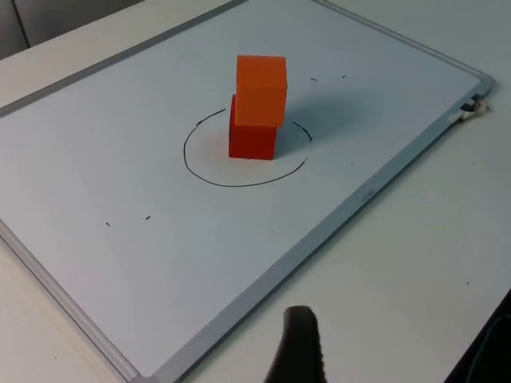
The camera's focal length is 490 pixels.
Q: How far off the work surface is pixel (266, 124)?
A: Approximately 0.061 m
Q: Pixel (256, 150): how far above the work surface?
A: Approximately 0.022 m
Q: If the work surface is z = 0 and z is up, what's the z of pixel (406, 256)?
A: Approximately 0.000 m
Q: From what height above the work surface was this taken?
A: Approximately 0.386 m
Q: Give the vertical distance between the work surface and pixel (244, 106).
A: Approximately 0.083 m
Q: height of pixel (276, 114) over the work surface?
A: Approximately 0.074 m
